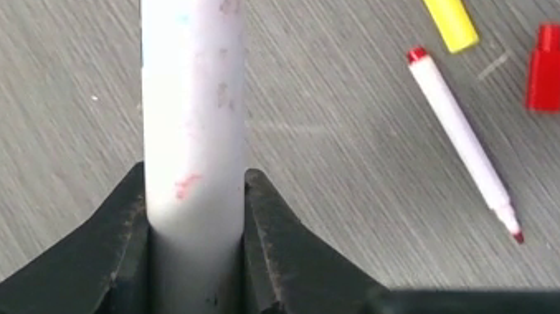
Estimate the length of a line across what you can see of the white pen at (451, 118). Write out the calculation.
True span: about 8.7 cm
Edges: (413, 50), (522, 241)
Span in the image = sqrt((522 - 413)^2 + (241 - 50)^2) = 220 px
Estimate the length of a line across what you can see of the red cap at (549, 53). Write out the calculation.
True span: about 3.4 cm
Edges: (544, 110), (552, 23)
Span in the image = sqrt((552 - 544)^2 + (110 - 23)^2) = 87 px
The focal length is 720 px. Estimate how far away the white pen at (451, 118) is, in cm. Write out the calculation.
Distance = focal length * true span / span in the image = 720 * 8.7 / 220 = 28.5 cm
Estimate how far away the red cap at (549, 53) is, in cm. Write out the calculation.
Distance = focal length * true span / span in the image = 720 * 3.4 / 87 = 28.1 cm
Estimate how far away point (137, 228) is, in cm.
10.8
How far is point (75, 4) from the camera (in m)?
0.346
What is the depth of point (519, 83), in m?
0.285
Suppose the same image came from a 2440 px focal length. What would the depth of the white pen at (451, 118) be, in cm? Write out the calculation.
Distance = focal length * true span / span in the image = 2440 * 8.7 / 220 = 96.5 cm
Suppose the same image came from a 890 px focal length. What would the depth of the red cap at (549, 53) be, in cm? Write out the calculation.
Distance = focal length * true span / span in the image = 890 * 3.4 / 87 = 34.8 cm
